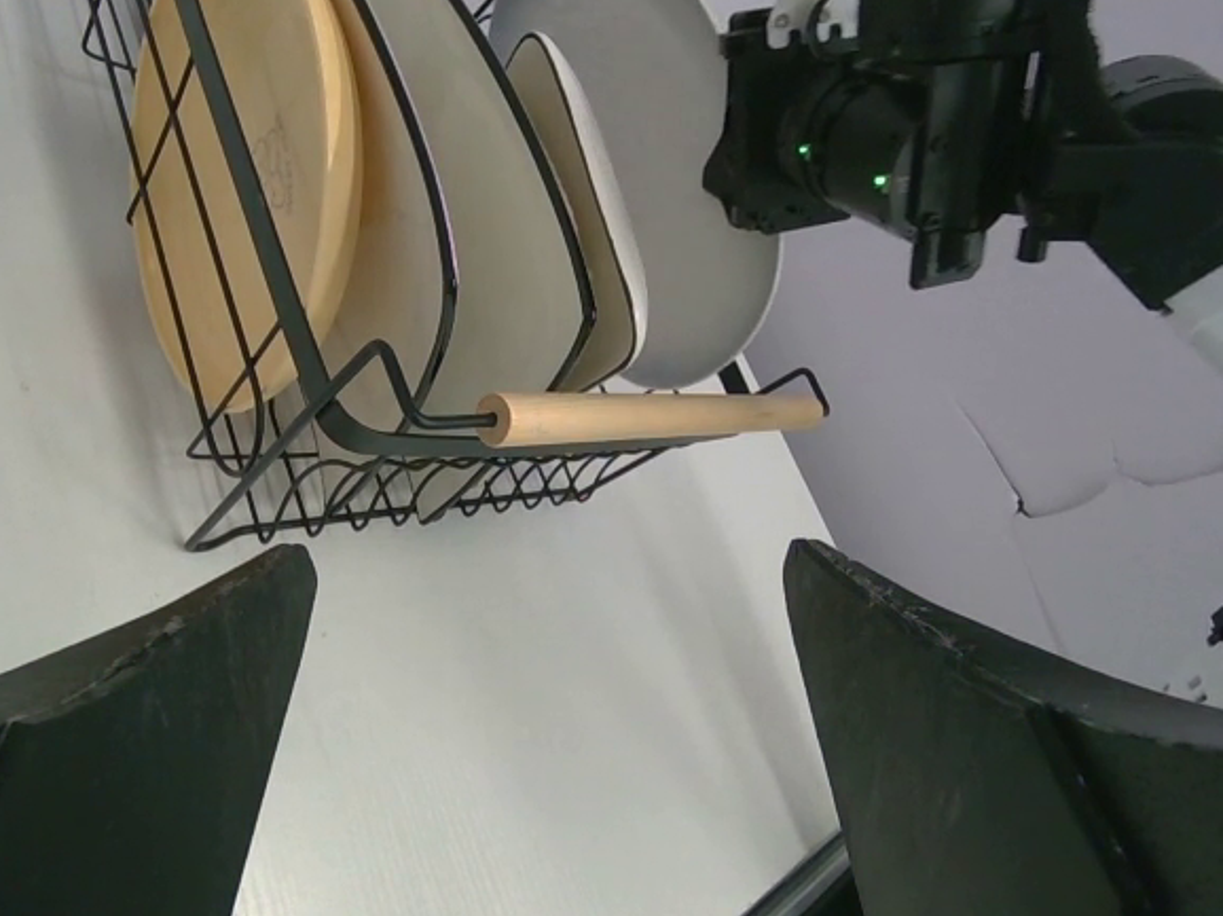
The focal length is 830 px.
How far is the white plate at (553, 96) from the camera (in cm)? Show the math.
Physical size ~ 14.3 cm
Opposite edges: (553, 43), (610, 377)
Apparent size = sqrt((610 - 553)**2 + (377 - 43)**2) = 339 px
Distance from the camera = focal length * physical size / apparent size = 830 * 14.3 / 339 = 35.0 cm
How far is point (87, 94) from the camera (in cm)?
45.9
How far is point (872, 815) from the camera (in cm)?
10.9
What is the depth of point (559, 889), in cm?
43.9
